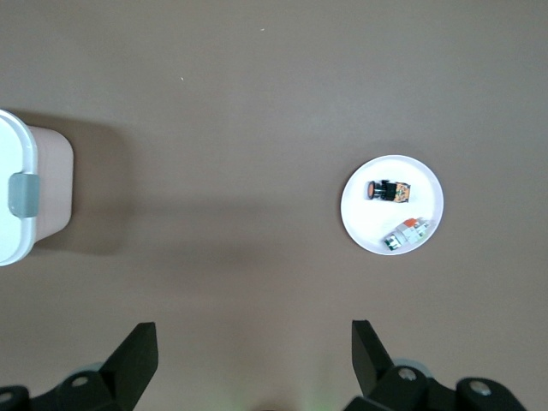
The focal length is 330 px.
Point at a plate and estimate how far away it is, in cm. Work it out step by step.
Pixel: (370, 220)
Opposite edges: (341, 205), (443, 205)
Apparent span = 443 - 341 = 102 px
Real span: about 18.7 cm
Depth = focal length * real span / apparent span = 330 * 18.7 / 102 = 60.5 cm
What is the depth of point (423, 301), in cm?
64.7
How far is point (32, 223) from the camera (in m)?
0.494
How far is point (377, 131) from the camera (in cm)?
60.0
